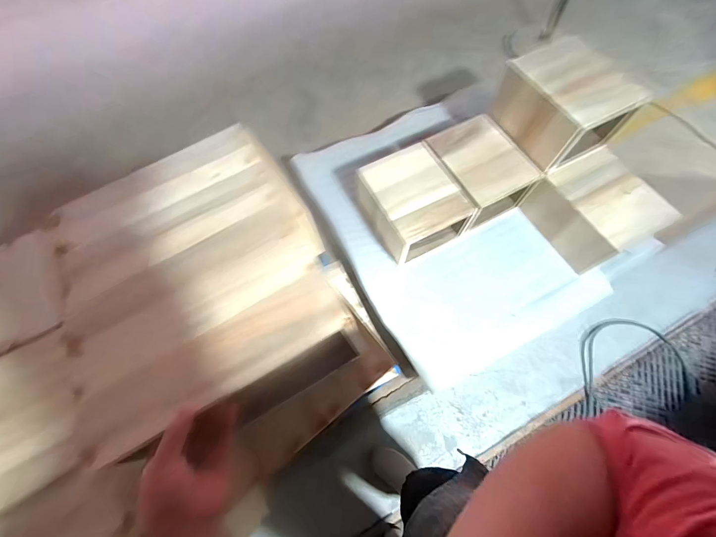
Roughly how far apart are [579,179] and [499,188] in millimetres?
278

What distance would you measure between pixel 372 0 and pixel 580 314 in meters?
2.44

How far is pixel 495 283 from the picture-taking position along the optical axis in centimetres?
124.4

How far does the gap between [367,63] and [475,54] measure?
0.77 m

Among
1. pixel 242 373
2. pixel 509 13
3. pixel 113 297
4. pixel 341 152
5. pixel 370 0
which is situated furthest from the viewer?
pixel 370 0

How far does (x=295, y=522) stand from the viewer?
42.87 inches

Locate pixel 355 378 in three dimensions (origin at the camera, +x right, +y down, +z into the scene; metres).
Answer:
(-0.004, 0.192, 0.533)

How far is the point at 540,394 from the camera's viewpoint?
1.18 metres

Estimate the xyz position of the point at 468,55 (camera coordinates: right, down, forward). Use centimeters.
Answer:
(78.8, -151.4, 217.0)

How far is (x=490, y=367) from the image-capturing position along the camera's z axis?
1.21 meters

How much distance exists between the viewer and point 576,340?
1.22 metres

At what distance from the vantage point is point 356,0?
85.88 inches

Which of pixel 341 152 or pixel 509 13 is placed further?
pixel 509 13

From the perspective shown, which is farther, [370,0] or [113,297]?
[370,0]

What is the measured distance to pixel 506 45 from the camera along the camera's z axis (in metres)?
2.05

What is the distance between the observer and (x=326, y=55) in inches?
83.08

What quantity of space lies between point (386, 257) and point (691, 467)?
113.5cm

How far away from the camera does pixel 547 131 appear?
1.07 m

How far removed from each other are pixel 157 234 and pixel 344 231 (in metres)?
0.95

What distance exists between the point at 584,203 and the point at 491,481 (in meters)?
1.24

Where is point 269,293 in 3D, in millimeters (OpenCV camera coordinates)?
(-107, 30, 368)

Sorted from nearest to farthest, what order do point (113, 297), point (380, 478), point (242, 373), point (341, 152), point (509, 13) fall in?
point (242, 373) → point (113, 297) → point (380, 478) → point (341, 152) → point (509, 13)

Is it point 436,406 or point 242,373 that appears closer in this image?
point 242,373
